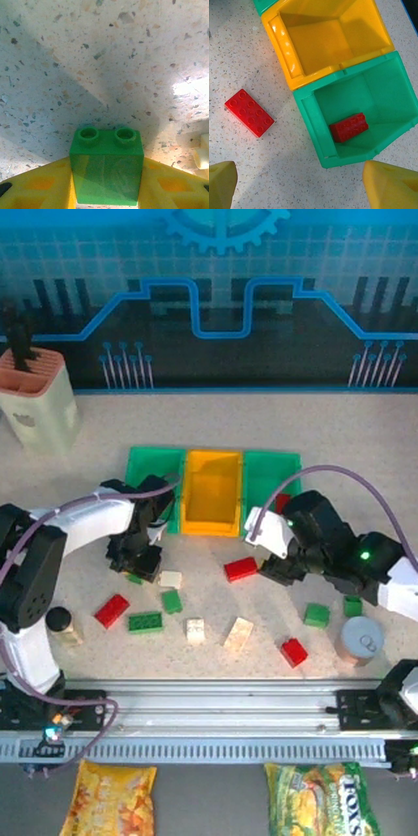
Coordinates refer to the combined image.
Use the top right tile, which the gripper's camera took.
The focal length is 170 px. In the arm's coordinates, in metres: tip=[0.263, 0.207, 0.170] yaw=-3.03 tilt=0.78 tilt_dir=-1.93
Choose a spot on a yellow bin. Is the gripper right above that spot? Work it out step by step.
Yellow bin: pixel (284, 48)
Where the gripper would land: (252, 154)
Gap right in the picture ≈ 0.032 m
Gap up in the picture ≈ 0.147 m
Picture right, in the arm's axes = (cos(yaw), sin(yaw)) = (cos(-3.03), sin(-3.03)) = (-0.994, -0.111)
Picture up, in the arm's axes = (-sin(yaw), cos(yaw)) = (0.111, -0.994)
Move = gap right * picture right + gap up * picture up = 0.032 * (-0.994, -0.111) + 0.147 * (0.111, -0.994) = (-0.015, -0.150) m
Goal = tip + move = (0.263, 0.207) + (-0.015, -0.150) = (0.248, 0.057) m
Distance to move = sqrt((-0.015)^2 + (-0.150)^2) = 0.151 m
Lined up (within 0.02 m)? 0.151 >= 0.02, so no
